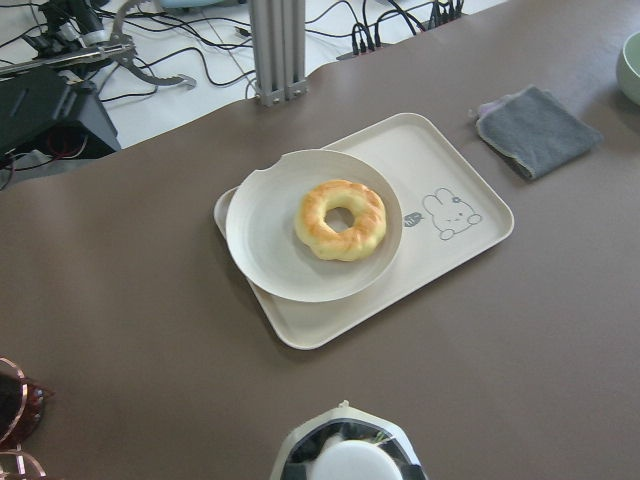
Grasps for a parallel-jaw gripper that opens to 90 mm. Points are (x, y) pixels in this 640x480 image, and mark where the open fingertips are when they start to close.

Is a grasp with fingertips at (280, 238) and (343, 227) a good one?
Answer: Yes

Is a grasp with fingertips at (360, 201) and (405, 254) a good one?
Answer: No

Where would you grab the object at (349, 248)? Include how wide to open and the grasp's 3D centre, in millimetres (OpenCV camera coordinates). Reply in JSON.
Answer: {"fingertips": [[289, 229], [335, 220]], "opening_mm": 55, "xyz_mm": [-9, -20, 543]}

